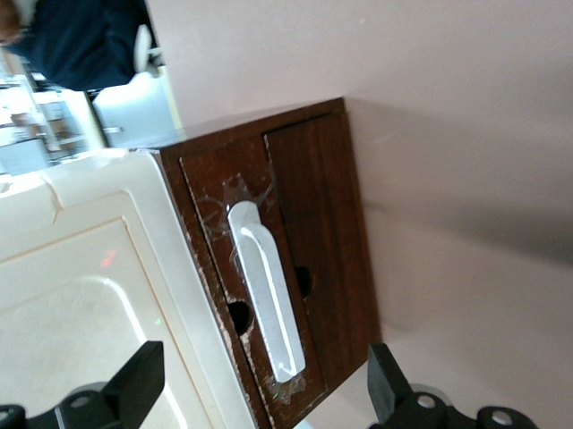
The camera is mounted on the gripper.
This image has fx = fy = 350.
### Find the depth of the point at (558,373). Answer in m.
0.313 m

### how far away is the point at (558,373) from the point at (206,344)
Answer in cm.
32.4 cm

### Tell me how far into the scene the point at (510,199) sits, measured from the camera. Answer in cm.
28.4 cm

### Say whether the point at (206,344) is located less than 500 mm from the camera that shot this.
Yes

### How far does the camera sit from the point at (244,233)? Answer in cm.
31.1 cm

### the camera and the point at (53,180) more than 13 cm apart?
Yes

